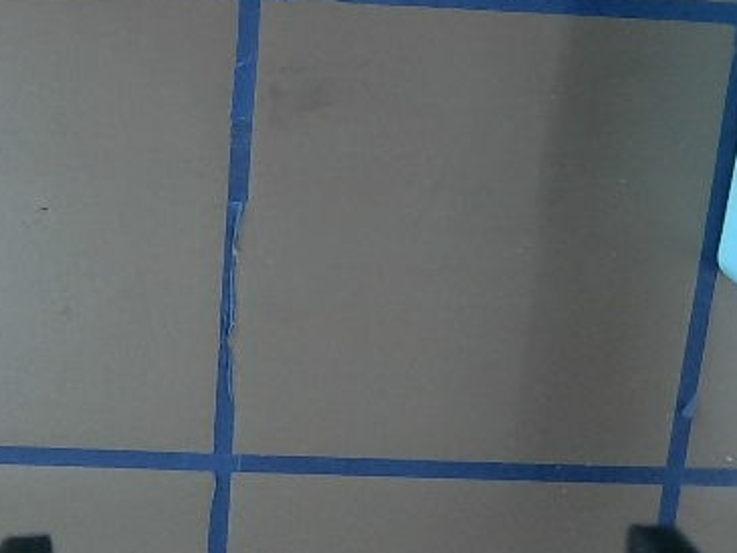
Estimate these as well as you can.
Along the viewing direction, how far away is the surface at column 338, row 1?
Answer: It's roughly 0.432 metres from the lens.
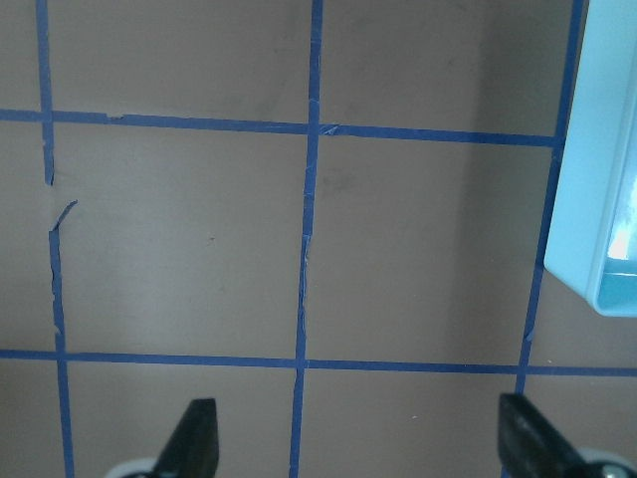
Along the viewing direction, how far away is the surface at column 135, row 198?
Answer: It's roughly 0.445 metres from the lens.
